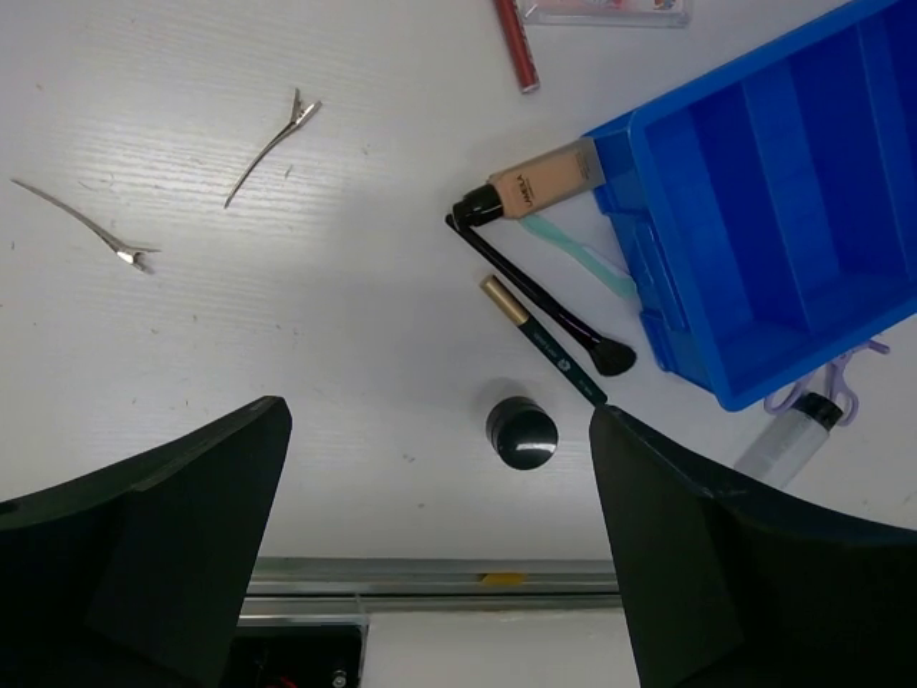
Does the hand's line of travel pass the beige tube at [565, 172] at a distance of 5 centimeters or less?
Answer:
No
Report the depth value at the beige tube at [565, 172]. Answer in cm. Digits only.
Answer:
35.5
